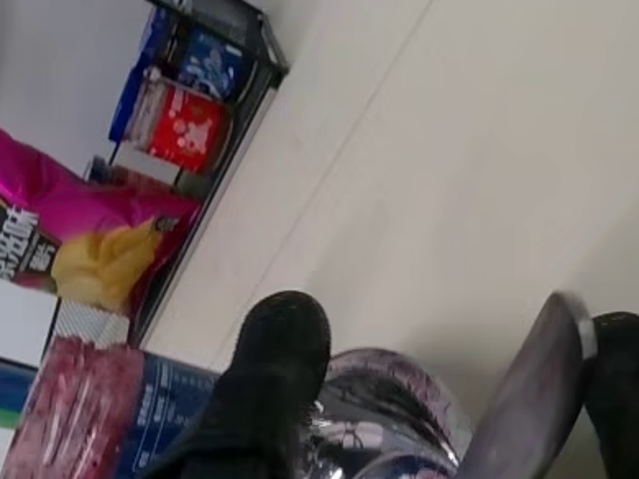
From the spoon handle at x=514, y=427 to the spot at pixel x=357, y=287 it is 135 mm.
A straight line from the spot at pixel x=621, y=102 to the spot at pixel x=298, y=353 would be 89 mm long.
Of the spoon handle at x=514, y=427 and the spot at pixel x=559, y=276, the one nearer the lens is the spoon handle at x=514, y=427.
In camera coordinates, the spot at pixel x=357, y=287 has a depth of 213 mm.
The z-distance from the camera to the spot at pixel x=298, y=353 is 95 mm.
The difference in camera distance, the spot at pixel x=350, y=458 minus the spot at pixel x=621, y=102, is 24 mm.
